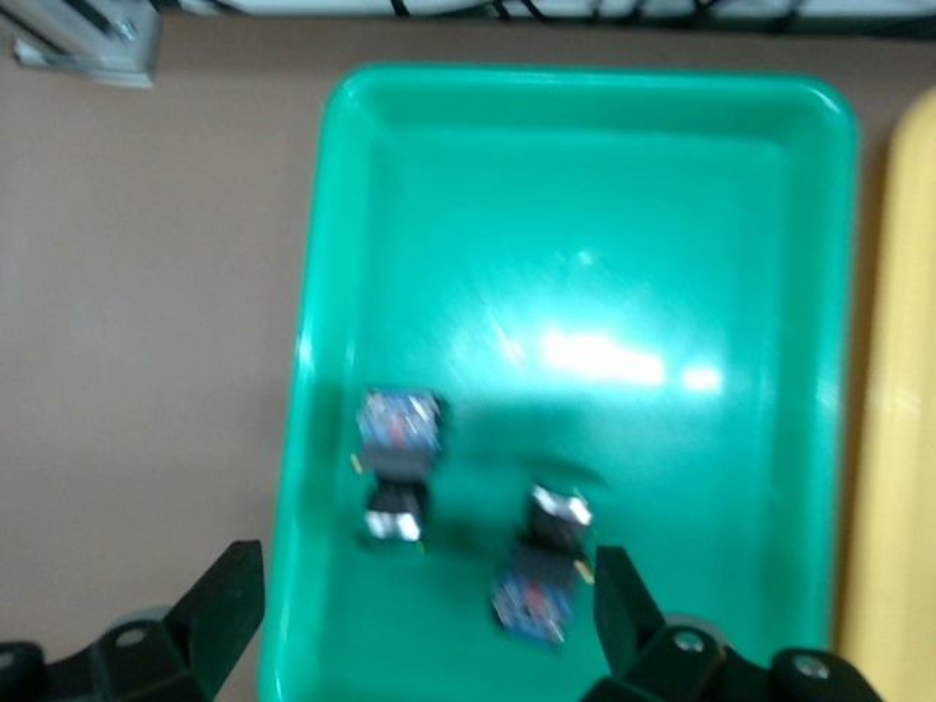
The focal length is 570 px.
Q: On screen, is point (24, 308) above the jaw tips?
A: yes
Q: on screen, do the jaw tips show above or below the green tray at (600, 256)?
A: below
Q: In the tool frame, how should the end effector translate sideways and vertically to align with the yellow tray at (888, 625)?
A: right by 20.4 centimeters, down by 7.6 centimeters
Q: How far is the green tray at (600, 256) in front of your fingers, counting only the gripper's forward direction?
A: 13.3 centimeters
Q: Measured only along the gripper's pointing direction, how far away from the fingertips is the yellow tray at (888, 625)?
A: 8.5 centimeters
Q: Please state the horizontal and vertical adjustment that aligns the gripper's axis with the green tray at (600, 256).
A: right by 7.7 centimeters, up by 9.4 centimeters
